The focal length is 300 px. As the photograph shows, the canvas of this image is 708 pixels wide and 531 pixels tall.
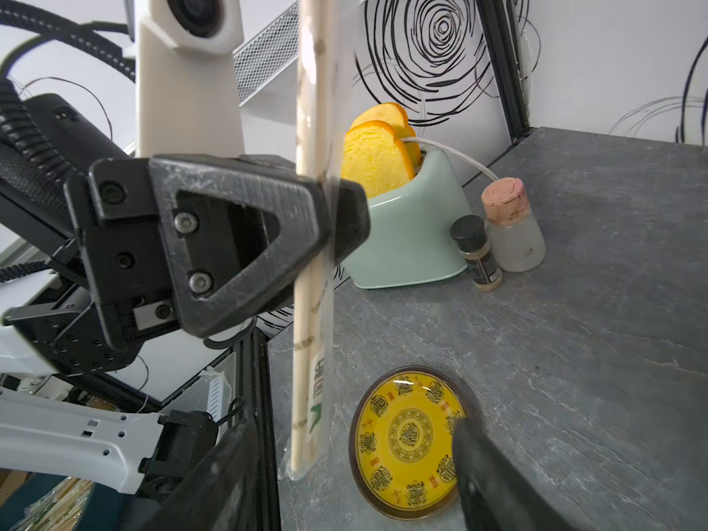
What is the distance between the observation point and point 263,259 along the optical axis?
0.088 metres

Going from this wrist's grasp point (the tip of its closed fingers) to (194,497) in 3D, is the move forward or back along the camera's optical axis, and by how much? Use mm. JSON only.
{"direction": "back", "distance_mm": 32}

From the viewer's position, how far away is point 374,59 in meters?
0.534

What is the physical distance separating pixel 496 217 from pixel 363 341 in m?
0.263

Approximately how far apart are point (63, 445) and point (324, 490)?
0.276 meters

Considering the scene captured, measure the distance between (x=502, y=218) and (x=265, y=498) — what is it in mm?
457

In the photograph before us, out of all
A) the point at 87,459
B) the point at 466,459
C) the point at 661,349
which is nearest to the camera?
the point at 466,459

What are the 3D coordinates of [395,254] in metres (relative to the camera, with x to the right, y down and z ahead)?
(0.062, -0.016, 0.444)

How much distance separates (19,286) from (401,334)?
401 mm

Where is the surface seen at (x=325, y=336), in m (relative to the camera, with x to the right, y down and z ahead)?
(-0.009, 0.021, 0.095)

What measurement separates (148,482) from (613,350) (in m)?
0.504

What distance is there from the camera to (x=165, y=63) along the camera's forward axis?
11.1 centimetres

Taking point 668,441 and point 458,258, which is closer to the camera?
point 668,441

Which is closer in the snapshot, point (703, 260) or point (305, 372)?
point (305, 372)

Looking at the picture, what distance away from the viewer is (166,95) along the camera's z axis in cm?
11.1

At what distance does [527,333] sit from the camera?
0.353 m

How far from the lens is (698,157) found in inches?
14.97

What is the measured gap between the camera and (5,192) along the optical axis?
0.500ft

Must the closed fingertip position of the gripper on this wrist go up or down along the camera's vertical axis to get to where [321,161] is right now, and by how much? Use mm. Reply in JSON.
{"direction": "up", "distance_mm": 75}

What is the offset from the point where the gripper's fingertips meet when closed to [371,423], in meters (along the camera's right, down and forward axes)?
(0.022, 0.137, 0.283)

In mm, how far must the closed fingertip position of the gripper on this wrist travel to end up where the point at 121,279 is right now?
102

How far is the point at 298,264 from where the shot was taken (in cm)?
8.2

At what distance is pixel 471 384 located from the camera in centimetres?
34.9

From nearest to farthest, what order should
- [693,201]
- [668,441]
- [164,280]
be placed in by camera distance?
[164,280] → [668,441] → [693,201]

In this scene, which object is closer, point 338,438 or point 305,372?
point 305,372

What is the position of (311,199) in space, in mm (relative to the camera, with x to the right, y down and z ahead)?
(-11, -15, 74)

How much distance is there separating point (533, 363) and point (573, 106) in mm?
478
